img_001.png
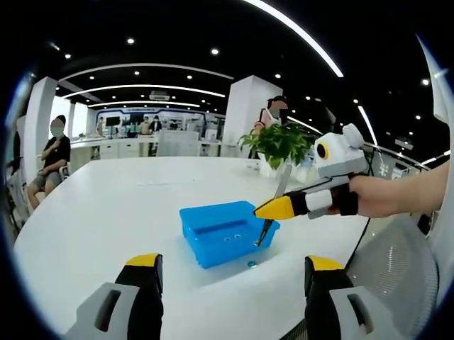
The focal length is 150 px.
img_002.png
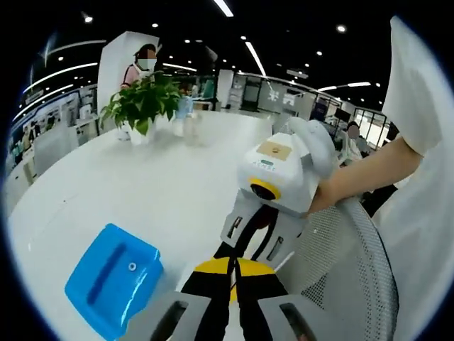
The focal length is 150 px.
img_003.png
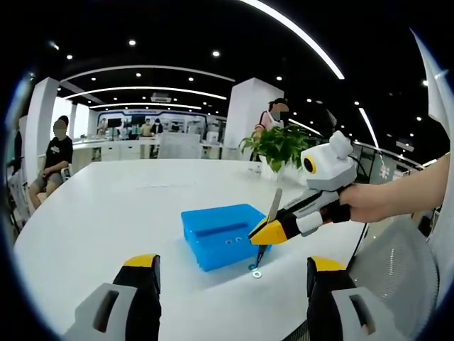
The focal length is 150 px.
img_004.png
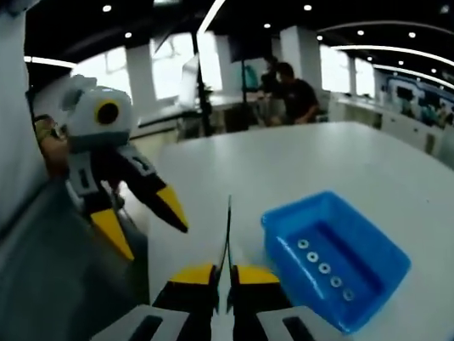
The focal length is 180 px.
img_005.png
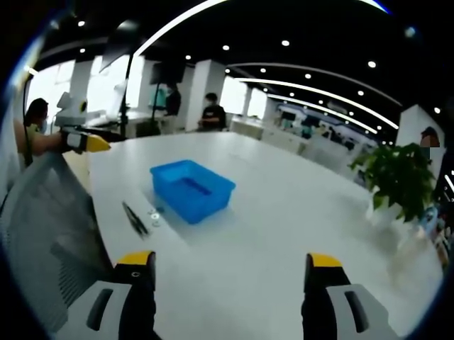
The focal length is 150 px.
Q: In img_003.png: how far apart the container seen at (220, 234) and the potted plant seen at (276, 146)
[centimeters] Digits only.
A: 56.6
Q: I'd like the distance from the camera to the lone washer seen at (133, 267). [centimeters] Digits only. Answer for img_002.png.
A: 18.1
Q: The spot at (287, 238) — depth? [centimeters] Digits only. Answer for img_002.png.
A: 13.6
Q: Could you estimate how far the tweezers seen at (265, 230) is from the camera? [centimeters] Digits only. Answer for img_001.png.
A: 19.7
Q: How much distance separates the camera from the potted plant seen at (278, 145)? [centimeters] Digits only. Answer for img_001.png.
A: 69.1
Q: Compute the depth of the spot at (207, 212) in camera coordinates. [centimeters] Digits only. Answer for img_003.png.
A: 30.7
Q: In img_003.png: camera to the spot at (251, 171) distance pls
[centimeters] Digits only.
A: 98.7
